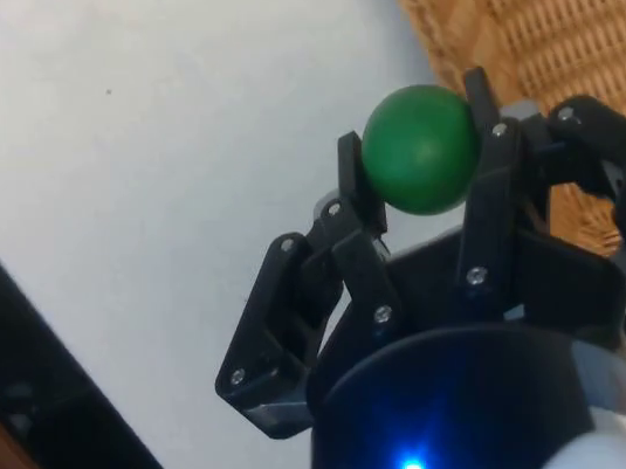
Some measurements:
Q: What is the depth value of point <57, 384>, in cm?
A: 66.0
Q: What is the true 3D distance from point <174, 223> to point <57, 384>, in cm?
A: 23.9
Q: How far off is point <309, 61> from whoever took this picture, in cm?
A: 42.6
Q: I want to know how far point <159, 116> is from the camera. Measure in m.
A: 0.468
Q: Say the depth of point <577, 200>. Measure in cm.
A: 43.0
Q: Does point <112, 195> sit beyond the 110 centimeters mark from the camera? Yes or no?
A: no
